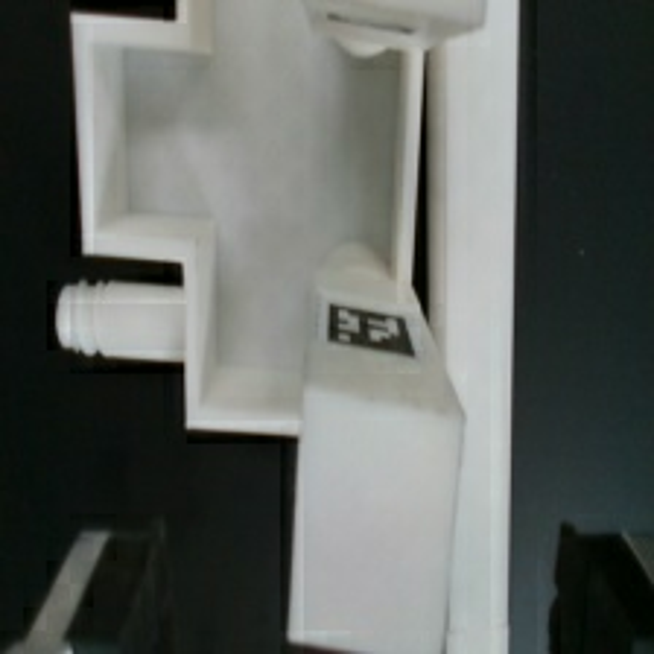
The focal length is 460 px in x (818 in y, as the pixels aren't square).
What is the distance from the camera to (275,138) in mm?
162

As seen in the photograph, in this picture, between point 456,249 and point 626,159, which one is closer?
point 456,249

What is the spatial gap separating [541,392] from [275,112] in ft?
0.376

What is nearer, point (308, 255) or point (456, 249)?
point (456, 249)

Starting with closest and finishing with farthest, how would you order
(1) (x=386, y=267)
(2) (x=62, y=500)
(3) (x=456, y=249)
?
1. (3) (x=456, y=249)
2. (1) (x=386, y=267)
3. (2) (x=62, y=500)

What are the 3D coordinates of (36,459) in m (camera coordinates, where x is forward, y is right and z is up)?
(0.181, -0.115, -0.030)

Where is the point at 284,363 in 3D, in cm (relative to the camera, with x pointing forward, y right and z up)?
(17.2, -1.8, -0.9)

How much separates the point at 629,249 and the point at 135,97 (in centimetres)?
17.8

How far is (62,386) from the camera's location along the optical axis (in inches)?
6.94

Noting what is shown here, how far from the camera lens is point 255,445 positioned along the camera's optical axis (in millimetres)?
180

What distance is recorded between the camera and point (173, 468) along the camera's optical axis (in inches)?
7.14

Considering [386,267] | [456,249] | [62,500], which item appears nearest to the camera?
[456,249]

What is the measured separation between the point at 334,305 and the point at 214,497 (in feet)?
0.286

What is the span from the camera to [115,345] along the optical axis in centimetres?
15.4

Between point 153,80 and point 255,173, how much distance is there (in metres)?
0.038

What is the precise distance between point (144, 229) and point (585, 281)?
155 millimetres

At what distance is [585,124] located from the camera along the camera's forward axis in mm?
161

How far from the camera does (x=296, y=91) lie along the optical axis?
15.9cm

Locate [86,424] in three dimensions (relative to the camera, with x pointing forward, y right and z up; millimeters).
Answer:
(179, -95, -22)

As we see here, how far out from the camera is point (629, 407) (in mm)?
176

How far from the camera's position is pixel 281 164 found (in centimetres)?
16.3

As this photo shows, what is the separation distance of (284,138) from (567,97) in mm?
98
